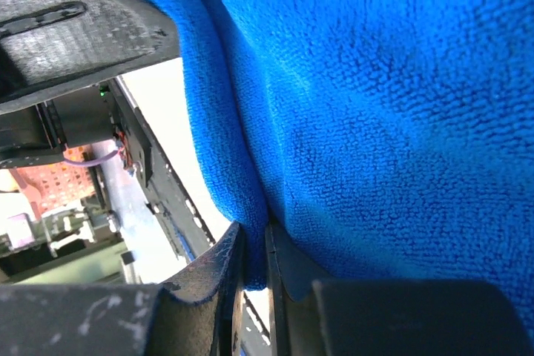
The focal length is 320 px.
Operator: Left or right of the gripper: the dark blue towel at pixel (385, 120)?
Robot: right
